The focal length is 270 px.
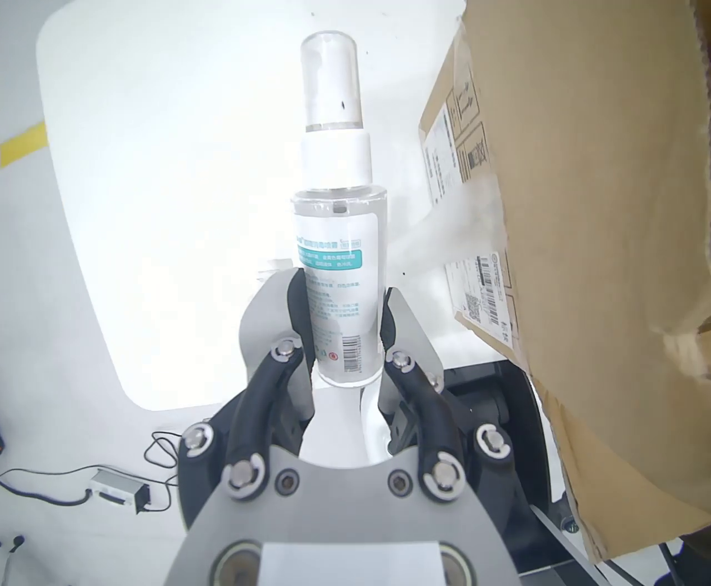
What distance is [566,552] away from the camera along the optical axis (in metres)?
0.531

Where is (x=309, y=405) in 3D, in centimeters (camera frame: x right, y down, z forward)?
(-1.4, 4.2, 10.2)

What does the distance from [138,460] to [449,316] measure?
1564mm

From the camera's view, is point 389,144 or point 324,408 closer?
point 389,144

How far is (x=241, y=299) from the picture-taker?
35.3 cm

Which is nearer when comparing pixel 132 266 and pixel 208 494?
pixel 208 494

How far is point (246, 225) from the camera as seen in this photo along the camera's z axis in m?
0.335

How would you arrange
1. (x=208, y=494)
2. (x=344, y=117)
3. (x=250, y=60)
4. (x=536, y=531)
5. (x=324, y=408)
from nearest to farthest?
(x=208, y=494)
(x=344, y=117)
(x=250, y=60)
(x=536, y=531)
(x=324, y=408)

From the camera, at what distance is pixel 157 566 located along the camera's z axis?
1.222 m

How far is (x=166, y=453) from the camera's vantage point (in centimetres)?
114.5

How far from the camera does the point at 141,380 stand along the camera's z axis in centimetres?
38.6

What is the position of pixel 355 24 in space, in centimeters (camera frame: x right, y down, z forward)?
(1.1, -31.2, 28.5)

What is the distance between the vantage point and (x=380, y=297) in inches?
4.76

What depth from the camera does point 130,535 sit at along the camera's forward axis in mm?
1195

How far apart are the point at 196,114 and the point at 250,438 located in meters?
0.394

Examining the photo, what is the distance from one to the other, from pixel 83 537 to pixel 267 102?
2.213 meters

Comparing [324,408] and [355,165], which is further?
[324,408]

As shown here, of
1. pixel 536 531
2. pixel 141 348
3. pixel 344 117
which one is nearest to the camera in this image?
pixel 344 117

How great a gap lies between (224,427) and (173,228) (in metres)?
0.351

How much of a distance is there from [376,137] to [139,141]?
11.94 inches

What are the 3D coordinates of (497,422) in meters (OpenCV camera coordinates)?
(0.438, 0.365, 0.746)

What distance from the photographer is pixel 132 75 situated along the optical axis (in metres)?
0.309

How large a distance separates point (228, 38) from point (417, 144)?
26.1cm
